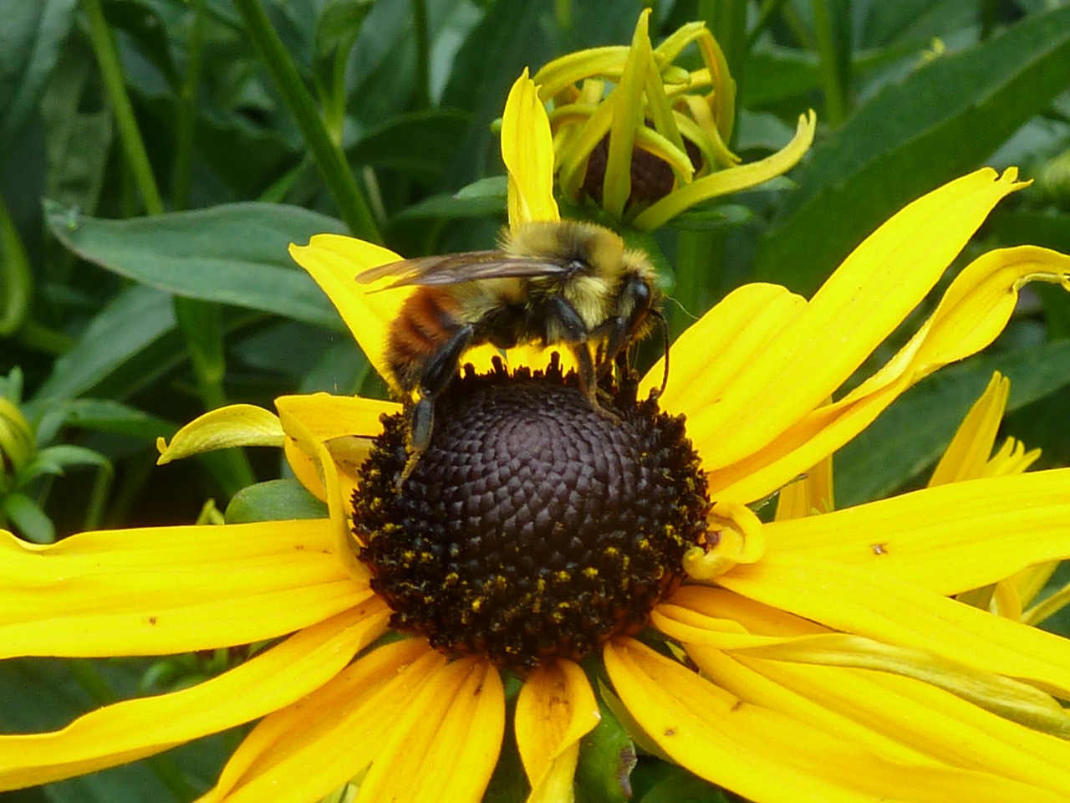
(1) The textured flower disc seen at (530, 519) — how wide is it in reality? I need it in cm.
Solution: 1.8
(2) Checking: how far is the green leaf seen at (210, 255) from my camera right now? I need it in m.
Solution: 0.135
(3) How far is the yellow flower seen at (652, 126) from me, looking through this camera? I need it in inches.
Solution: 4.8
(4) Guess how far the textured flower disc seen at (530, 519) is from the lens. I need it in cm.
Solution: 10.3
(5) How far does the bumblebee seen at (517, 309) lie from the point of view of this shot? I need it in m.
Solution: 0.113
